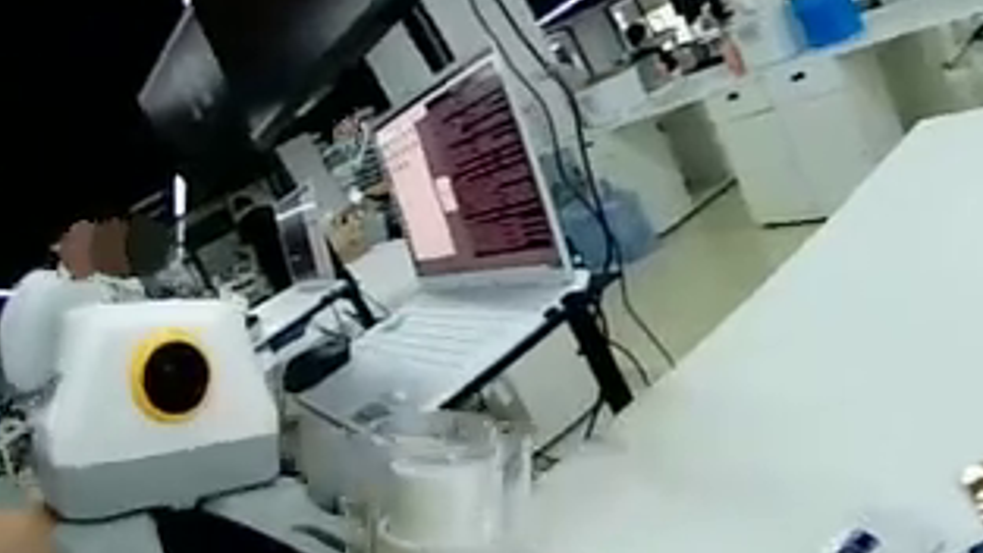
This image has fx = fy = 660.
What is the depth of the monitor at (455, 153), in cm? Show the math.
Physical span: about 21.5 cm
Edges: (434, 88), (495, 273)
Span in pixels = sqrt((495 - 434)^2 + (273 - 88)^2) = 195 px
Depth = focal length * physical span / span in pixels = 660 * 21.5 / 195 = 72.8 cm
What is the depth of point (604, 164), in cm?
367.3
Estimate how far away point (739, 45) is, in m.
2.677
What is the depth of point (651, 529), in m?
0.437
